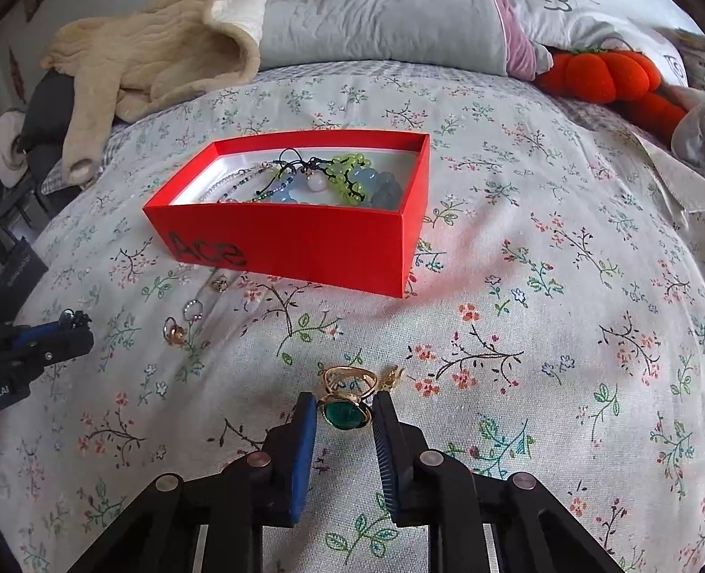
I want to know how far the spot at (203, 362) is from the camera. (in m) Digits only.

0.148

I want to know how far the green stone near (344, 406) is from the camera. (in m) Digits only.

0.120

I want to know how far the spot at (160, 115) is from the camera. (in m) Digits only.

0.492

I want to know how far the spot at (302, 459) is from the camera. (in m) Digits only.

0.074

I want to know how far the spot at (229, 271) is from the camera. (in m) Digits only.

0.199

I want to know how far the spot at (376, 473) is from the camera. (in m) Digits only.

0.108

